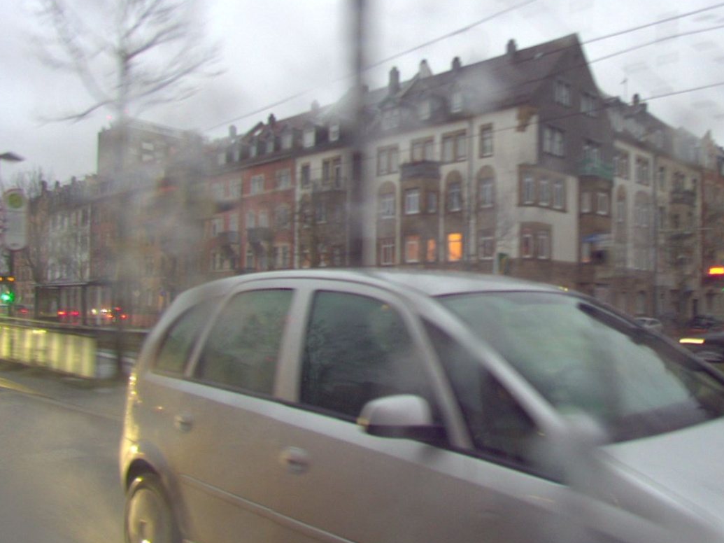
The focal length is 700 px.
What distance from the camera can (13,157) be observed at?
17224 millimetres

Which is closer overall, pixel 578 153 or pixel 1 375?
pixel 1 375

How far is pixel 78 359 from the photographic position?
41.2ft

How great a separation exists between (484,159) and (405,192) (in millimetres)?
7113

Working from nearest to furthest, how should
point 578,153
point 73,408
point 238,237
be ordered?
point 73,408
point 578,153
point 238,237

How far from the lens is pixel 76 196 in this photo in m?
52.3

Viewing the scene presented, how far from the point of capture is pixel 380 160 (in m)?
56.0

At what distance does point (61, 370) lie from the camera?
43.0 feet

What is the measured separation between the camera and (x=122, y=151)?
12.8 metres

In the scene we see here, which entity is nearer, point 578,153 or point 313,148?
point 578,153

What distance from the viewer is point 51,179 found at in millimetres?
49878

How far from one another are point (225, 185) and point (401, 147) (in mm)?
25696

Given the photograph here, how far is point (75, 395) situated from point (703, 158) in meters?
64.6

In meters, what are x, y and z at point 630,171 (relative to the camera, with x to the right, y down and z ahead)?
(21.53, -7.82, 53.49)

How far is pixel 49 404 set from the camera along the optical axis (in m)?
10.7

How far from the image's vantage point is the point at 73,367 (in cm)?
1264

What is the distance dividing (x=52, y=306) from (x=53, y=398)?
1571 inches

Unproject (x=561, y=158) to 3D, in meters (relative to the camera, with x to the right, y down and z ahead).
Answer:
(13.97, -7.66, 47.23)

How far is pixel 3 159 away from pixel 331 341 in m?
15.4

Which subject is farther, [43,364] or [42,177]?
[42,177]

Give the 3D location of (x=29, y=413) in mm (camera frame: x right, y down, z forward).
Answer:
(-4385, 1855, 10080)

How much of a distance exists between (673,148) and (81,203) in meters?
39.4

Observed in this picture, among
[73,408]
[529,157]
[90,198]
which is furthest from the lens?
[90,198]
